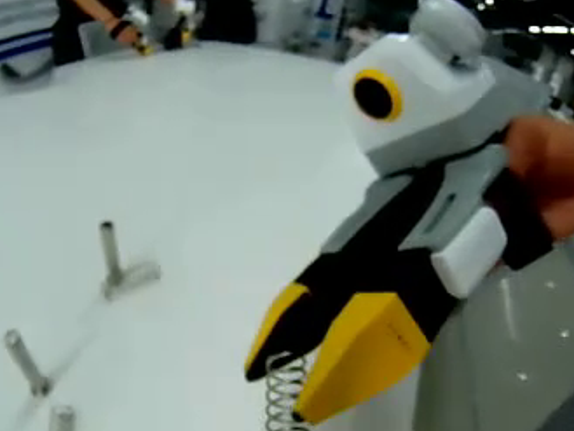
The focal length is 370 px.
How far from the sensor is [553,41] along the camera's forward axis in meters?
4.175

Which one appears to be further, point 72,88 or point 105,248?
point 72,88

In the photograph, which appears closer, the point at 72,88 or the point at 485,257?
the point at 485,257

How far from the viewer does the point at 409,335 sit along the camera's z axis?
0.122m

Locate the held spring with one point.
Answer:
(280, 400)

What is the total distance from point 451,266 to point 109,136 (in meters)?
0.566

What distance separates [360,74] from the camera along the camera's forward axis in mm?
164

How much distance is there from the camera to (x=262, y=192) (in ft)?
1.485

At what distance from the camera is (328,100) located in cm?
92.0

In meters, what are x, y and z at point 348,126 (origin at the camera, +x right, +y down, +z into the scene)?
(0.126, -0.187, 0.750)

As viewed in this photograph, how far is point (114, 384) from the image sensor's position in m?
0.210

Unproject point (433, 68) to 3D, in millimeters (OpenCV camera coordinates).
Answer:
(63, -66, 145)

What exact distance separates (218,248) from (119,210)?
129 millimetres

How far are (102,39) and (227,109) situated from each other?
93.3 cm

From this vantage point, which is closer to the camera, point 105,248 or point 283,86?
point 105,248

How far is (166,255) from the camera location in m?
0.329

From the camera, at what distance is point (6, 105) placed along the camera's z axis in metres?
0.684

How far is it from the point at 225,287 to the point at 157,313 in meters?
0.064
